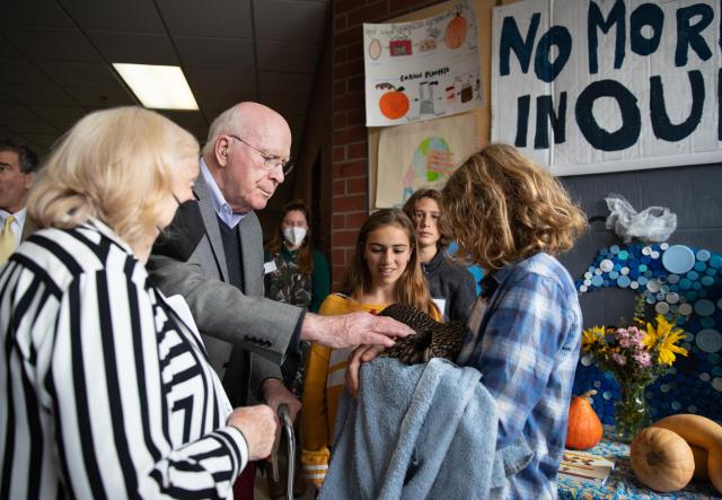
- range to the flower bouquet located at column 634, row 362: 1896 mm.
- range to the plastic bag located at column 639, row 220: 2083 mm.
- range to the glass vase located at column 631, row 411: 1935 mm.
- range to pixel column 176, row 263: 1625 mm.
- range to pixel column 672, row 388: 2014 mm.
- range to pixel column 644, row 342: 1902 mm.
